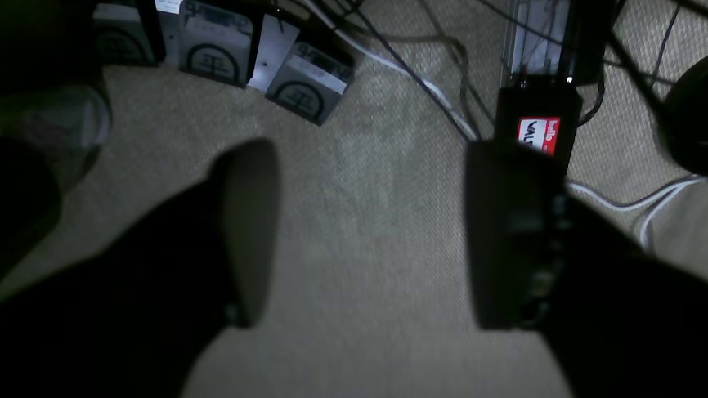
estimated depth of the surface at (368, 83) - 0.620 meters
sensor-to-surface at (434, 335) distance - 0.980 meters
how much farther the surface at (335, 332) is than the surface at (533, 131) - 0.455 meters
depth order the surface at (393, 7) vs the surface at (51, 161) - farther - The surface at (51, 161)
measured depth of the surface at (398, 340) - 1.003 meters
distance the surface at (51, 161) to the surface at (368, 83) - 0.460 meters
